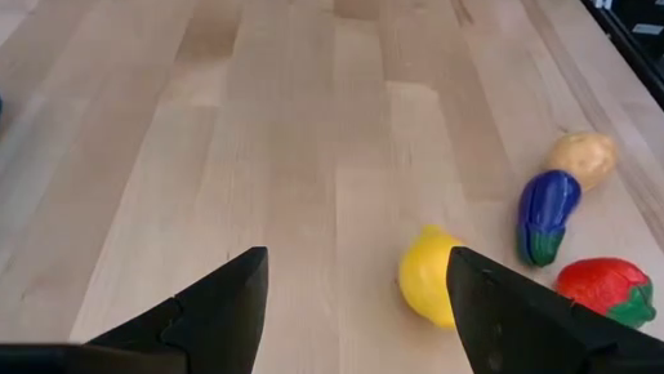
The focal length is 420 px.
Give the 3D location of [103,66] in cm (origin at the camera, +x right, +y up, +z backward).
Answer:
(-18.9, 10.0, -34.0)

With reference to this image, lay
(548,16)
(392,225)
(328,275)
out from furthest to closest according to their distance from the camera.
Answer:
1. (548,16)
2. (392,225)
3. (328,275)

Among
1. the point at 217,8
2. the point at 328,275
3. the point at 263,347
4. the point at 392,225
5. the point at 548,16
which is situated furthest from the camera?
the point at 548,16

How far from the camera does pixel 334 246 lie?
0.264m

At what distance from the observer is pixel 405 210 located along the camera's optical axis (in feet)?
0.952

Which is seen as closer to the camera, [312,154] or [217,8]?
[312,154]

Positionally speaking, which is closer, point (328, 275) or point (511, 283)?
point (511, 283)

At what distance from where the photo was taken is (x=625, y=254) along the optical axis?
11.55 inches

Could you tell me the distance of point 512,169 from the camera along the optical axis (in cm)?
33.2

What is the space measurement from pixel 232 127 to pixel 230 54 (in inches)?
3.69

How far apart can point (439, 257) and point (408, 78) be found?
21.3 cm

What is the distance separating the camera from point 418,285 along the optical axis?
227 millimetres

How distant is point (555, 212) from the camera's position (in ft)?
0.896

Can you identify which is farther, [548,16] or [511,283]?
[548,16]

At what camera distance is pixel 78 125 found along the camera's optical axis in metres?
0.296

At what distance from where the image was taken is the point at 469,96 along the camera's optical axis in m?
0.384

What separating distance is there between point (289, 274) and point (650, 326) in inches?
8.91

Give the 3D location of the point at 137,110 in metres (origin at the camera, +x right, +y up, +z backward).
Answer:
(-0.149, 0.059, -0.315)

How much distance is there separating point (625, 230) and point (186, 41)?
0.390m

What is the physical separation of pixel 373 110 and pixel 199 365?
30.9cm

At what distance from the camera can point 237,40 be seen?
38.8cm

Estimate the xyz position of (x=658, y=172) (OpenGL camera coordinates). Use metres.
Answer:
(0.274, 0.012, -0.354)

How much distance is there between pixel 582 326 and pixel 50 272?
25.5 cm
